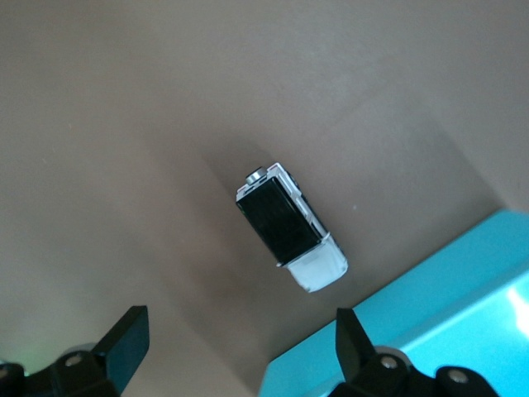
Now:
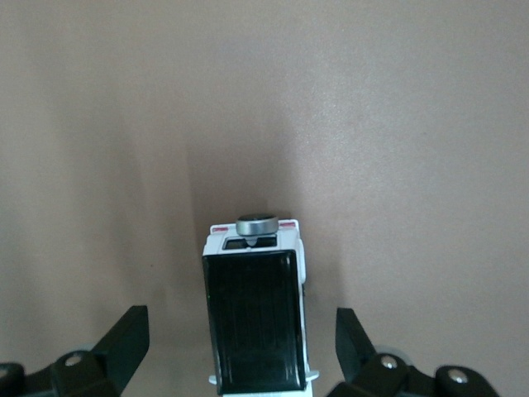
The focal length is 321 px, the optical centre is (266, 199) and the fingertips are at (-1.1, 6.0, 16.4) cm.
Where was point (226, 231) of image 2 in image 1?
[244, 188]
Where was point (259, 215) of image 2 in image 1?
[257, 170]
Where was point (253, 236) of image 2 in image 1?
[256, 182]
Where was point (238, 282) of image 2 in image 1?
[257, 205]
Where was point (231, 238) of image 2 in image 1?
[246, 189]
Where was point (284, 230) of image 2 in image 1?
[271, 170]
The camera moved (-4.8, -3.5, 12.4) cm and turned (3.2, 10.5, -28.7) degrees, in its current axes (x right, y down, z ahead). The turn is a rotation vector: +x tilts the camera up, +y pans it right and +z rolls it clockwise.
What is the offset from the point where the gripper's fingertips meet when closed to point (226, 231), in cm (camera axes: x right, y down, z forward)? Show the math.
Match in image 1: (244, 188)
Lens distortion: small
Corrected for the turn = (244, 188) rotated by (-3.2, -10.5, 28.7) degrees = (190, 181)
Shift in y = 181 - 231 = -50 px
Pixels from centre = 181 - 199 = -18 px
Depth = (focal length * move down - pixels from centre * move ahead) / shift = (321 * (-3.5) - (-18) * 12.4) / (-50) = (-1123.5 - (-223.2)) / (-50) = -900.3 / (-50) = 18.0 cm
Right of the camera = (x - centre x) * depth / focal length = (226 - 266) * 18.0 / 321 = -2.2 cm
Down from the camera = (y - centre y) * depth / focal length = (231 - 199) * 18.0 / 321 = 1.8 cm
Offset = (right, down, depth) - fingertips = (-2.2, 1.8, 18.0) - (-1.1, 6.0, 16.4) = (-1.1, -4.2, 1.6) cm
Between the fingers? no
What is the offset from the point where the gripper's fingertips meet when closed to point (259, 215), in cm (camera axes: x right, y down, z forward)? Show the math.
Match in image 1: (257, 170)
Lens distortion: small
Corrected for the turn = (257, 170) rotated by (-3.2, -10.5, 28.7) degrees = (211, 172)
Shift in x = 211 - 259 = -48 px
Pixels from centre = 211 - 266 = -55 px
Depth = (focal length * move right - pixels from centre * move ahead) / shift = (321 * (-4.8) - (-55) * 12.4) / (-48) = (-1540.8 - (-682)) / (-48) = -858.8 / (-48) = 17.9 cm
Right of the camera = (x - centre x) * depth / focal length = (259 - 266) * 17.9 / 321 = -0.4 cm
Down from the camera = (y - centre y) * depth / focal length = (215 - 199) * 17.9 / 321 = 0.9 cm
Offset = (right, down, depth) - fingertips = (-0.4, 0.9, 17.9) - (-1.1, 6.0, 16.4) = (0.7, -5.1, 1.5) cm
Between the fingers? no
